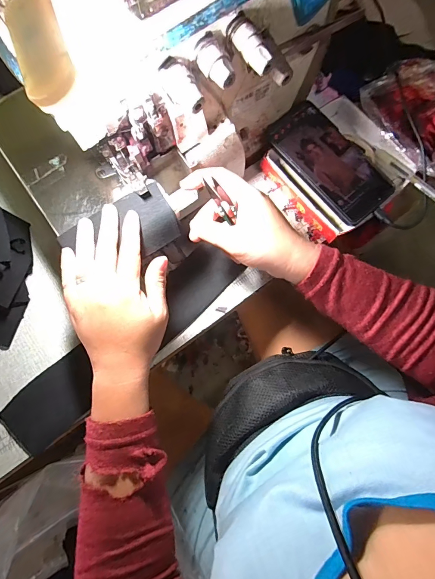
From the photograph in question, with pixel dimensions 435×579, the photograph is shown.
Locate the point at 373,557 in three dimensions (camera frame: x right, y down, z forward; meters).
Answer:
(0.093, 0.160, 0.196)

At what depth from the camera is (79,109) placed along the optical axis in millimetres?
248

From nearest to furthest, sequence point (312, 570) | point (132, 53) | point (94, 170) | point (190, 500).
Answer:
point (312, 570), point (132, 53), point (94, 170), point (190, 500)

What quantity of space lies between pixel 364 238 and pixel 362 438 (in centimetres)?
82.1

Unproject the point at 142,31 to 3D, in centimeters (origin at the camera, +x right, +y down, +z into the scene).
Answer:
(-5.3, -18.4, 23.4)

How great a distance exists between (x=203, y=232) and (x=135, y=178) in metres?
0.085

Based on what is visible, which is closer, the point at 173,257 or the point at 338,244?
the point at 173,257

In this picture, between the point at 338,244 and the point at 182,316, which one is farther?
the point at 338,244

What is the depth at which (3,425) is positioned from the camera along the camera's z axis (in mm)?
392

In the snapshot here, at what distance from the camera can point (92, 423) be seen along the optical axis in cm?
29.3

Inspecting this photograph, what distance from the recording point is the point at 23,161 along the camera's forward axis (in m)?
0.340

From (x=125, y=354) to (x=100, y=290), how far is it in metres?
0.062

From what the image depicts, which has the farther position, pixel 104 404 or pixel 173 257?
pixel 173 257

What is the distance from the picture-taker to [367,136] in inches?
17.64

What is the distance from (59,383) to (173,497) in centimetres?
22.5

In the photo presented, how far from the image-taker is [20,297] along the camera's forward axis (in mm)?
410

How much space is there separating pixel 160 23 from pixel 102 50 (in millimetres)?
45

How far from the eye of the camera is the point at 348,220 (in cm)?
40.1

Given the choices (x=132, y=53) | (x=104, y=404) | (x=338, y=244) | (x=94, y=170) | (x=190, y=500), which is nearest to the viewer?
(x=132, y=53)

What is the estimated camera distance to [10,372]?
0.406 metres

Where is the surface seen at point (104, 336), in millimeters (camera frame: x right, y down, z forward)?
(-101, 42, 294)

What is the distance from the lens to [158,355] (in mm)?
406

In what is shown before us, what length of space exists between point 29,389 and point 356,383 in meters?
0.402
